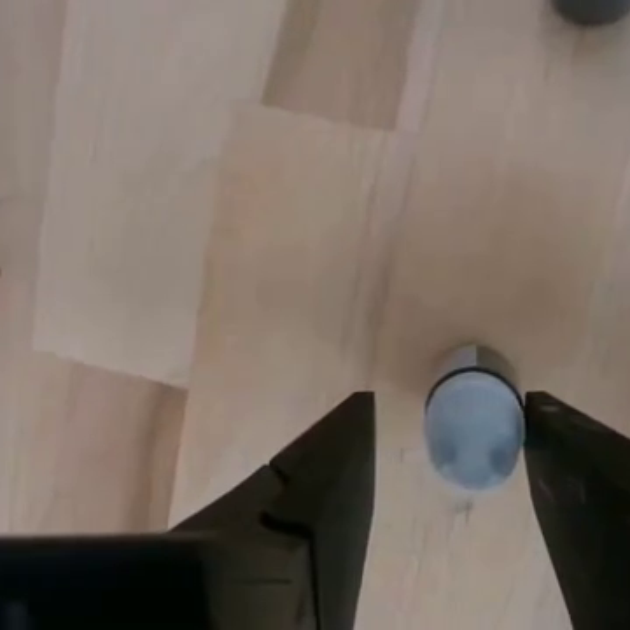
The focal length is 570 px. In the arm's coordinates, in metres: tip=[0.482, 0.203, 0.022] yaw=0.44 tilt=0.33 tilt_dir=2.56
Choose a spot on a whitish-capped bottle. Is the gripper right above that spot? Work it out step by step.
Whitish-capped bottle: at (471, 429)
Going straight down, the gripper lands at: (456, 413)
Offset right in the image ≈ 0.004 m
Offset up in the image ≈ 0.001 m
Image right, in the arm's axes = (cos(yaw), sin(yaw)) = (cos(0.44), sin(0.44)) = (0.905, 0.426)
Image up, in the arm's axes = (-sin(yaw), cos(yaw)) = (-0.426, 0.905)
Move = offset right * image right + offset up * image up = 0.004 * (0.905, 0.426) + 0.001 * (-0.426, 0.905) = (0.003, 0.003) m
Target = tip + move = (0.482, 0.203) + (0.003, 0.003) = (0.485, 0.206) m
Length of the move = sqrt(0.003^2 + 0.003^2) = 0.004 m
Lined up (within 0.02 m)? 0.004 < 0.02, so yes
